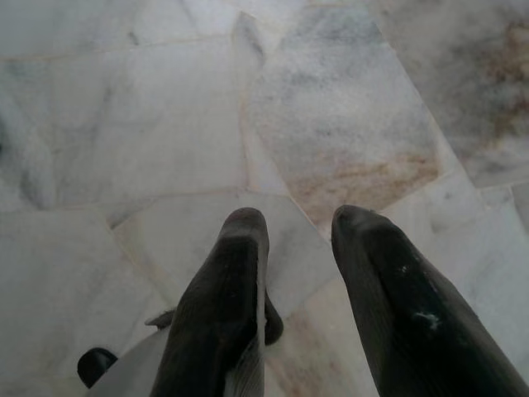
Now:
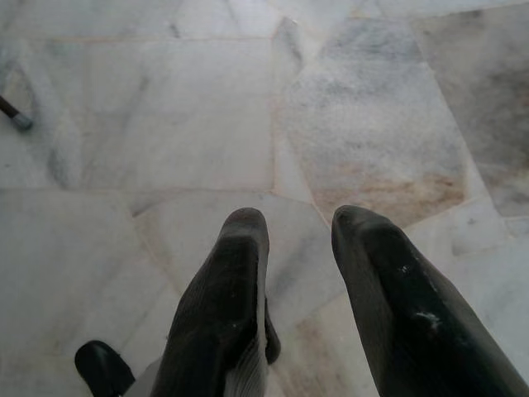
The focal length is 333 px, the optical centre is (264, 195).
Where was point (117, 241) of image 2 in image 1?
[99, 254]
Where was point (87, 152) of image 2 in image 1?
[59, 170]
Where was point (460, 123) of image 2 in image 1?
[427, 100]
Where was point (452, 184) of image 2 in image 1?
[425, 161]
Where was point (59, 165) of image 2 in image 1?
[32, 185]
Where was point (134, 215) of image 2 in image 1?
[112, 227]
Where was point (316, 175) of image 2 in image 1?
[289, 167]
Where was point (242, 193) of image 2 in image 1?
[218, 193]
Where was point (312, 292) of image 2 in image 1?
[298, 283]
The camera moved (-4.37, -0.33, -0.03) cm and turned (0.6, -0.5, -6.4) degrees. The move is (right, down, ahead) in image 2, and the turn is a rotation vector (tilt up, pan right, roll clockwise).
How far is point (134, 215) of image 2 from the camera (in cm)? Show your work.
Match in image 1: (112, 227)
Lens distortion: small
With the camera's turn undone = (112, 227) rotated by (-0.6, 0.5, 6.4) degrees = (113, 213)
Parallax in x = 113 - 134 = -21 px
Pixels from centre = 113 - 264 = -151 px
Depth = (focal length × move right - pixels from centre × move ahead) / parallax = (333 × (-4.37) - (-151) × (-0.03)) / (-21) = (-1455.21 - 4.53) / (-21) = -1459.74 / (-21) = 69.5 cm
